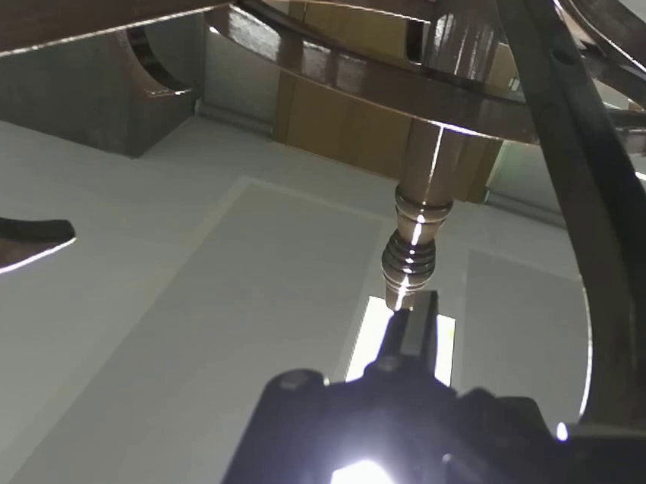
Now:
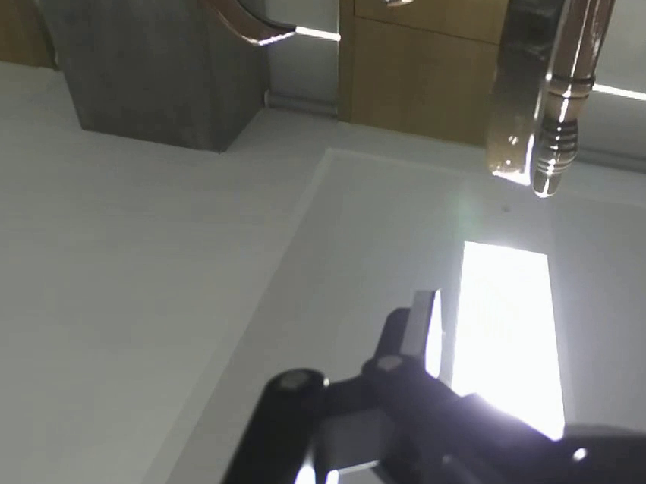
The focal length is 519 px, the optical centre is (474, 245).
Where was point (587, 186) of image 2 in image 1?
[521, 239]
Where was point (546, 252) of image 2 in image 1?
[455, 317]
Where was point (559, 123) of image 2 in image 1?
[411, 245]
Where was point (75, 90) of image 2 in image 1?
out of view
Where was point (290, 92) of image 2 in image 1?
[224, 105]
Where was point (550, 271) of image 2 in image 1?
[456, 339]
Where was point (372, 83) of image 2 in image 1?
[313, 108]
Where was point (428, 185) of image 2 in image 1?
[344, 230]
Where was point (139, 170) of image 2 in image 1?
[32, 168]
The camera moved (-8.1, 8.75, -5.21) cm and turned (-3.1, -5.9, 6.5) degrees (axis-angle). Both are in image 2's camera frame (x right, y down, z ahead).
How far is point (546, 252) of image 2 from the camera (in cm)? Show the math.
Same point in image 1: (455, 317)
Lens distortion: small
Corrected for the turn = (455, 317) rotated by (3.1, 5.9, -6.5) degrees = (515, 287)
Disparity in y = 287 − 252 = 35 px
Pixels from centre = 287 − 245 = 42 px
Depth = (focal length × move down − pixels from centre × move ahead) ÷ disparity = (519 × 8.75 − 42 × (-5.21)) ÷ 35 = (4541.25 − (-218.82)) ÷ 35 = 4760.07 ÷ 35 = 136.0 cm
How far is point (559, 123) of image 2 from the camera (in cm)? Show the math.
Same point in image 1: (411, 245)
Lens distortion: small
Corrected for the turn = (411, 245) rotated by (3.1, 5.9, -6.5) degrees = (463, 221)
Disparity in y = 221 − 123 = 98 px
Pixels from centre = 221 − 245 = -24 px
Depth = (focal length × move down − pixels from centre × move ahead) ÷ disparity = (519 × 8.75 − (-24) × (-5.21)) ÷ 98 = (4541.25 − 125.04) ÷ 98 = 4416.21 ÷ 98 = 45.1 cm
